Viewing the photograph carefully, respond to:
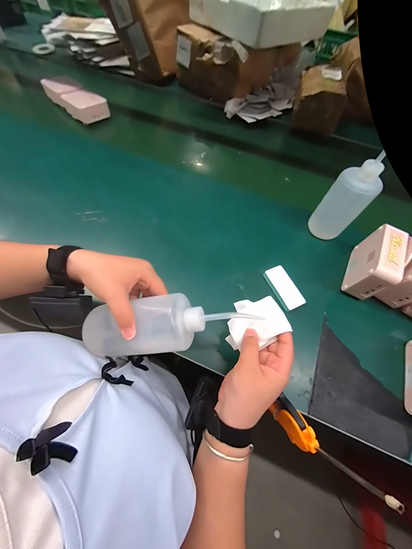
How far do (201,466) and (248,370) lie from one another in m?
0.142

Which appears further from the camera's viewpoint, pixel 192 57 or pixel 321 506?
pixel 321 506

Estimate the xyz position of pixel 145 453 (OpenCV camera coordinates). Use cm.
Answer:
(-6.2, 18.4, 21.4)

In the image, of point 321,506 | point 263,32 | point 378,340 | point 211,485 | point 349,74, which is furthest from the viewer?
point 321,506

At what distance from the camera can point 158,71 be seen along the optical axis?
765 mm

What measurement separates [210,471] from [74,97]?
3.356 feet

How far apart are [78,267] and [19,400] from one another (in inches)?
5.81

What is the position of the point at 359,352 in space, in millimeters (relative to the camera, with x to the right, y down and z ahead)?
(276, 140, 375)

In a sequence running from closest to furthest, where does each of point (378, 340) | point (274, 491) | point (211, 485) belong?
point (211, 485) → point (378, 340) → point (274, 491)

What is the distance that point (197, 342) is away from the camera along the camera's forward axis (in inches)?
15.20

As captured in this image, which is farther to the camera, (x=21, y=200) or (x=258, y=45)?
(x=21, y=200)

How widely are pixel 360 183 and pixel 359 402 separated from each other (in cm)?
37.4

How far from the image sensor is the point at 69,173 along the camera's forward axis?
2.843 ft

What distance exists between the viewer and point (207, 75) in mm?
685

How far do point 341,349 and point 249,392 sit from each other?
0.740 feet

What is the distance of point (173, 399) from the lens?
0.364 metres

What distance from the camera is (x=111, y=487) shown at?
0.175 m

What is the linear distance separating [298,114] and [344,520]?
5.029 ft

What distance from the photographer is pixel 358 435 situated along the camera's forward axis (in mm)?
320

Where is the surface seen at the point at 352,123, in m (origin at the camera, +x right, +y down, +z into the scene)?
(0.511, -0.529, 0.728)

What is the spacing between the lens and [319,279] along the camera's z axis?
45.2cm

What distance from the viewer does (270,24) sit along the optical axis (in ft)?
1.880

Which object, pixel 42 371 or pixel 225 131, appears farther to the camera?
pixel 225 131
